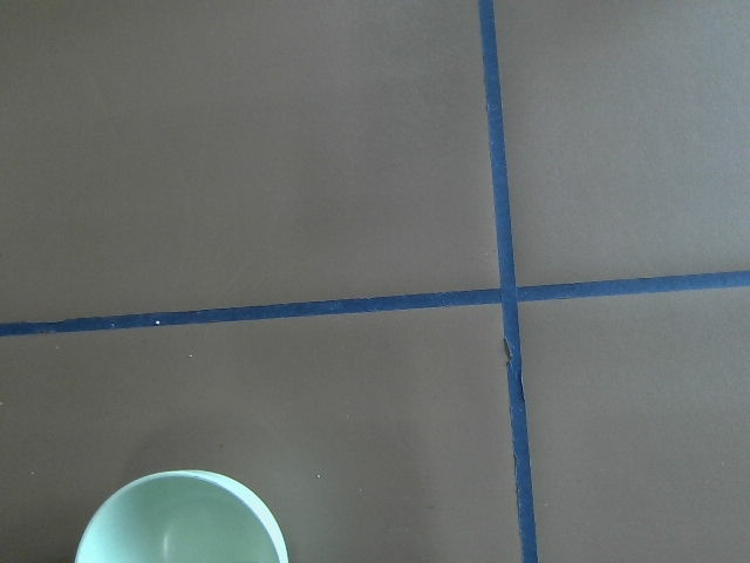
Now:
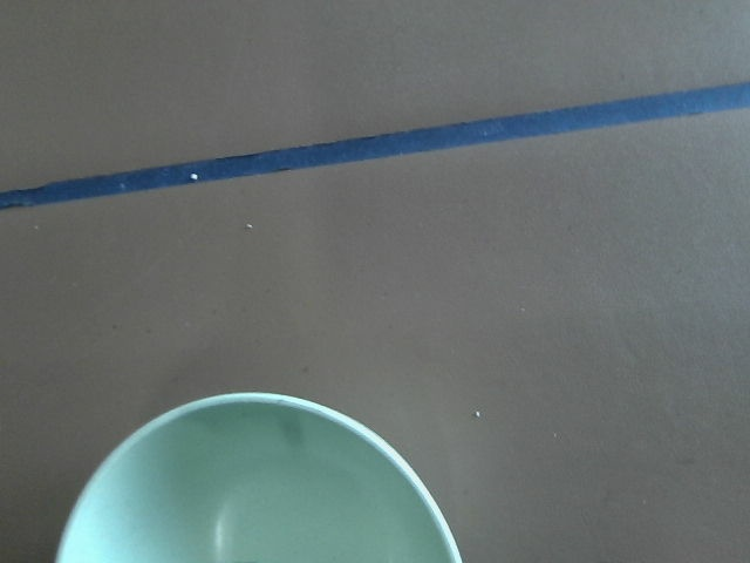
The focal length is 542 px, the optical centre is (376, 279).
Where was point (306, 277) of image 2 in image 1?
[223, 389]
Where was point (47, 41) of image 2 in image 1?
[66, 227]
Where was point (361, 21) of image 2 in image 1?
[261, 233]
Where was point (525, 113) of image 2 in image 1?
[354, 298]
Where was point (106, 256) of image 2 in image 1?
[101, 368]
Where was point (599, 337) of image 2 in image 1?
[387, 434]
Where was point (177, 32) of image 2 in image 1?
[149, 229]
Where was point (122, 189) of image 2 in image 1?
[113, 326]
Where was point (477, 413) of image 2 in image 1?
[318, 475]
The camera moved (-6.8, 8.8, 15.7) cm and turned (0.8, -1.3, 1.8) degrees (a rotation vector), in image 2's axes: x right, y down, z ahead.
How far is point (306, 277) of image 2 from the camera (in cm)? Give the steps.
In image 1: (223, 389)
Lens distortion: small
With the camera's turn undone = (223, 389) rotated by (-0.8, 1.3, -1.8) degrees = (239, 401)
Disparity in y = 401 - 277 = 124 px
Pixels from centre = 401 - 279 = 122 px
Depth = (focal length * move down - pixels from centre * move ahead) / disparity = (542 * 8.8 - 122 * 15.7) / 124 = (4769.6 - 1915.4) / 124 = 2854.2 / 124 = 23.0 cm
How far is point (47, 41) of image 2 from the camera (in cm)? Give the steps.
In image 1: (66, 227)
Lens distortion: small
With the camera's turn undone = (66, 227) rotated by (-0.8, 1.3, -1.8) degrees = (81, 245)
Disparity in y = 245 - 41 = 204 px
Pixels from centre = 245 - 279 = -34 px
Depth = (focal length * move down - pixels from centre * move ahead) / disparity = (542 * 8.8 - (-34) * 15.7) / 204 = (4769.6 - (-533.8)) / 204 = 5303.4 / 204 = 26.0 cm
